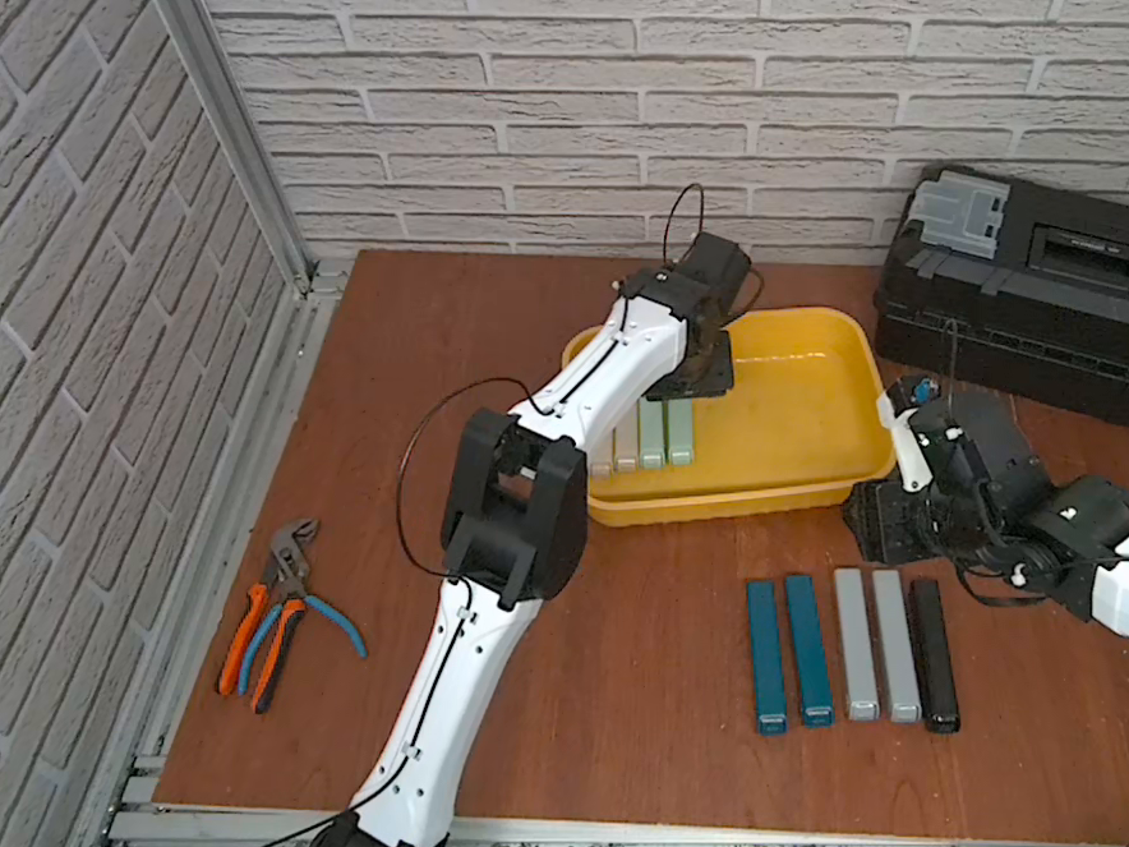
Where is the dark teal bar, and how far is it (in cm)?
(772, 710), 84.6 cm
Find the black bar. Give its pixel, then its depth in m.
(941, 717), 0.845 m
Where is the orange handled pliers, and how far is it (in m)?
(287, 627), 0.907 m
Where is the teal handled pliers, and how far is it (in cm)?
(285, 590), 92.7 cm
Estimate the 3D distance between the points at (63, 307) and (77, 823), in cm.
46.9
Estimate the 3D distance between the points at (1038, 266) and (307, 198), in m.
0.890
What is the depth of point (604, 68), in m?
1.044
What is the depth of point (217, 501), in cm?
106.3
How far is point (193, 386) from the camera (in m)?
1.022
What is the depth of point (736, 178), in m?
1.161
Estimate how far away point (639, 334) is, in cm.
75.4
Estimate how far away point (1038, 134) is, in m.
1.112
